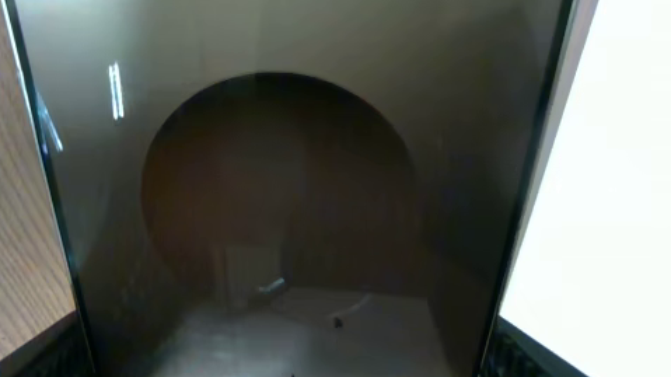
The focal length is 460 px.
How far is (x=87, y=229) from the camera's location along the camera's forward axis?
0.076m

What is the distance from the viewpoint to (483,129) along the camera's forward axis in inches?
2.96

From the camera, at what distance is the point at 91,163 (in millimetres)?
73

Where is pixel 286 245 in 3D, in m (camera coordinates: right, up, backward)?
(-0.009, -0.010, -0.080)

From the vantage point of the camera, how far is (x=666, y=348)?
0.487 m

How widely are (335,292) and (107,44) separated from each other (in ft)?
0.186

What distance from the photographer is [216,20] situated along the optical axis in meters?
0.066

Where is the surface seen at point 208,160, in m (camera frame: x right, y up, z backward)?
(-0.021, 0.005, -0.074)

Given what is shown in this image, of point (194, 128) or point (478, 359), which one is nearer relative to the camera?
point (194, 128)

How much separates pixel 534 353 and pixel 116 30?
3.29 inches

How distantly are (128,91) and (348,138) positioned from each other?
36 mm

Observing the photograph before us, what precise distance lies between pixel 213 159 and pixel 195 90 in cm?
1.1

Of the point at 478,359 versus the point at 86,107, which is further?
the point at 478,359

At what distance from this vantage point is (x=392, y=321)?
87mm

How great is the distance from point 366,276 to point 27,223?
209mm

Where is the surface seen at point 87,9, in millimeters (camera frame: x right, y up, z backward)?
(-37, 27, -64)

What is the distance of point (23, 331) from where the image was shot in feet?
0.819

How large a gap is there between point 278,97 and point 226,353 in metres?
0.051

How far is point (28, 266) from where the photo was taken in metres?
0.230

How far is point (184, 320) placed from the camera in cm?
8.4
